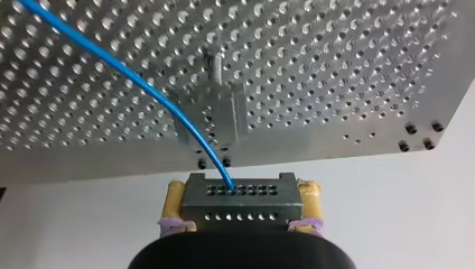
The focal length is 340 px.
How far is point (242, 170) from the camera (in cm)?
42.4
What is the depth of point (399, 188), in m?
0.504
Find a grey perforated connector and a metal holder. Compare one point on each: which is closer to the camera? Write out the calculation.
Grey perforated connector: pixel (235, 215), depth ≈ 11.2 cm
Metal holder: pixel (216, 114), depth ≈ 34.6 cm
Compare the depths: 11.2 < 34.6
Answer: grey perforated connector
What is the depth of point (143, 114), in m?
0.345
